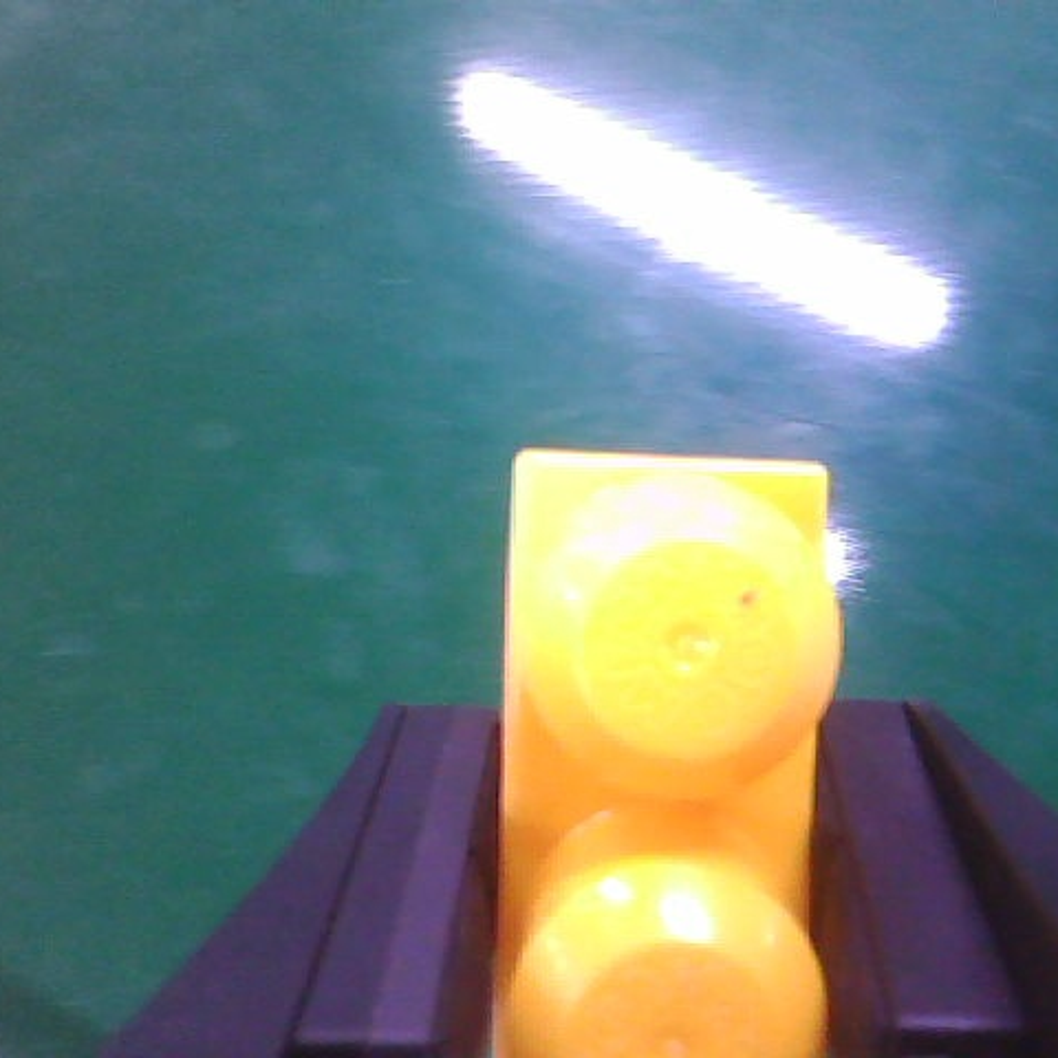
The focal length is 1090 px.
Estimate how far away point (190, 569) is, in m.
0.29
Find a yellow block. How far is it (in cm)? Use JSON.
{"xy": [671, 600], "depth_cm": 9.1}
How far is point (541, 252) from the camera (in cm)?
33.4
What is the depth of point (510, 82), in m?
0.35
